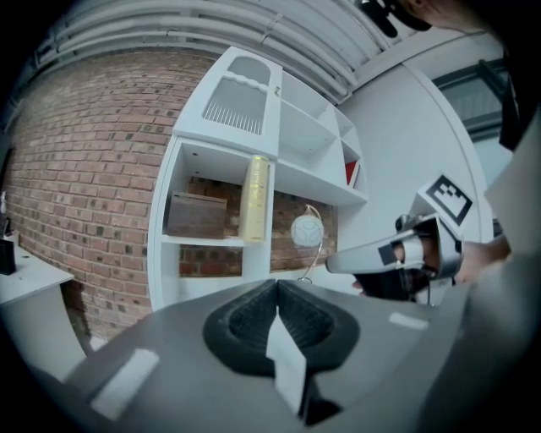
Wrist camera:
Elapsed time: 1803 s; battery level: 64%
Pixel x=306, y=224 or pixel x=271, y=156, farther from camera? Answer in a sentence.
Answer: Given pixel x=306, y=224 and pixel x=271, y=156, the farther one from the lens is pixel x=306, y=224.
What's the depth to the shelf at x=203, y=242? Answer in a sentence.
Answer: The distance between the lens and the shelf at x=203, y=242 is 0.265 m.
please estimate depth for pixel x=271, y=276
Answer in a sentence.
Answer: Looking through the camera, pixel x=271, y=276 is about 0.598 m away.
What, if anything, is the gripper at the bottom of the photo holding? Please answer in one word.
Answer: Nothing
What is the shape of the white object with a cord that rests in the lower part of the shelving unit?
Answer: It is round, resembling a ball.
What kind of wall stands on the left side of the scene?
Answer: A brick wall
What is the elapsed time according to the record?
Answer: 1803 seconds
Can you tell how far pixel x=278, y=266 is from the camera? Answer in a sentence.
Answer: Pixel x=278, y=266 has a depth from the camera of 0.694 m.
